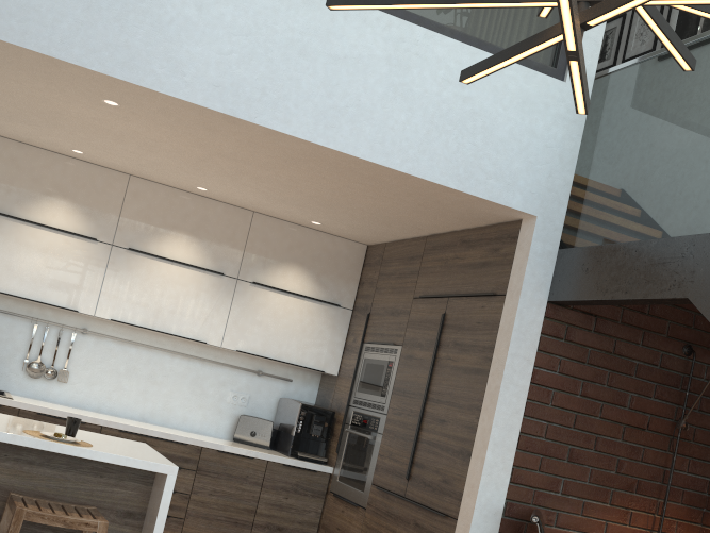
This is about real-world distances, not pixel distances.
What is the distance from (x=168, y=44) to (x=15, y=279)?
7.72ft

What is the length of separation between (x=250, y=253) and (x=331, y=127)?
7.02 ft

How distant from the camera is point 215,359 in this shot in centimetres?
654

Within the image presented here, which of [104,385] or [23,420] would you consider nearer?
[23,420]

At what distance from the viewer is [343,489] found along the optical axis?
5.97 meters

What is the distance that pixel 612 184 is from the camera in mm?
4617

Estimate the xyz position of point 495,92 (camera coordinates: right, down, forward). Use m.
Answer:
(0.68, -0.85, 4.70)

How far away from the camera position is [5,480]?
3935 millimetres

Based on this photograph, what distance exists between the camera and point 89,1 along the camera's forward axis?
156 inches

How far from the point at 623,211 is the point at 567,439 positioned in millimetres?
1176

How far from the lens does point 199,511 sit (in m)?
5.85

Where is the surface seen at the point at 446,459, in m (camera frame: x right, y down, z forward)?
(0.47, 1.00, 4.92)

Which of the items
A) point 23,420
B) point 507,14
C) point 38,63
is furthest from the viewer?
point 507,14

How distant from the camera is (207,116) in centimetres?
427

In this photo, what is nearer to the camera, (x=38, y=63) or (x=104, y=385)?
(x=38, y=63)

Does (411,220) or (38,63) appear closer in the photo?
(38,63)

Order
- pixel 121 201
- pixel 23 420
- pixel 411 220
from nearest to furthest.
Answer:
pixel 23 420, pixel 411 220, pixel 121 201

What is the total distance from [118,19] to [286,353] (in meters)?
2.97

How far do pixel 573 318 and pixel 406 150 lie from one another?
4.00 feet

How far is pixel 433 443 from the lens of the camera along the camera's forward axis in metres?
5.09

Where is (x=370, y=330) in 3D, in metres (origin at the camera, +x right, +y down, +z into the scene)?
(0.10, 0.42, 6.24)

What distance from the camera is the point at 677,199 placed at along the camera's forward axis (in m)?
4.17

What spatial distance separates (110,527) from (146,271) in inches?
89.7
